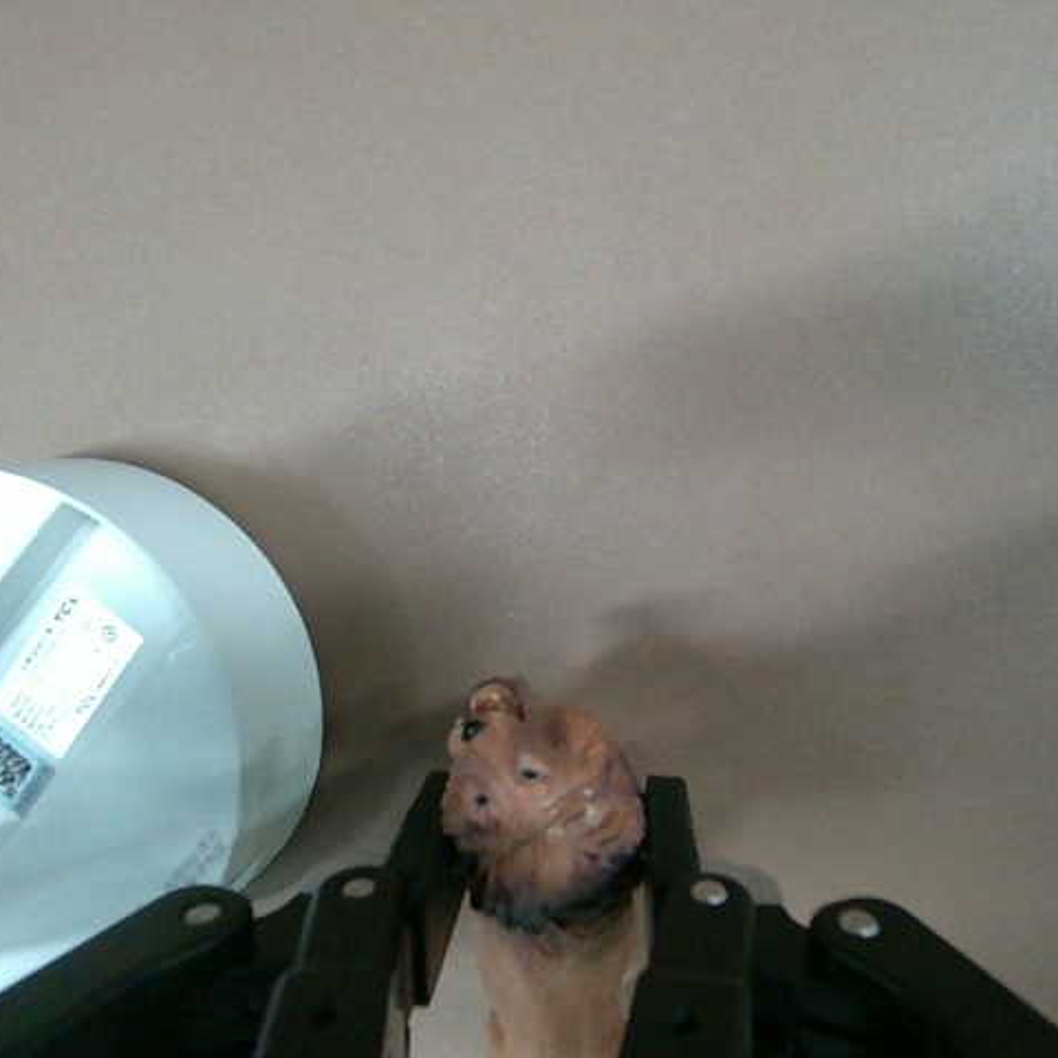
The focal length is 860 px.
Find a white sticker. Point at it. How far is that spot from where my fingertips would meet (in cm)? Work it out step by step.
Where the fingertips would meet: at (555, 861), depth ≈ 16.4 cm
White sticker: at (80, 649), depth ≈ 17.9 cm
Forward = object depth - fingertip depth = 17.9 - 16.4 = 1.5 cm
Right of the fingertips ≈ -10.1 cm
Down from the fingertips ≈ -3.9 cm
Straight-line distance = √(forward² + right² + down²) = √(1.5² + (-10.1)² + (-3.9)²) = 10.9 cm
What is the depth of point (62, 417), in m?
0.202
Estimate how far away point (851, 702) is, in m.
0.190
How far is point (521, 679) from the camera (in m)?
0.197
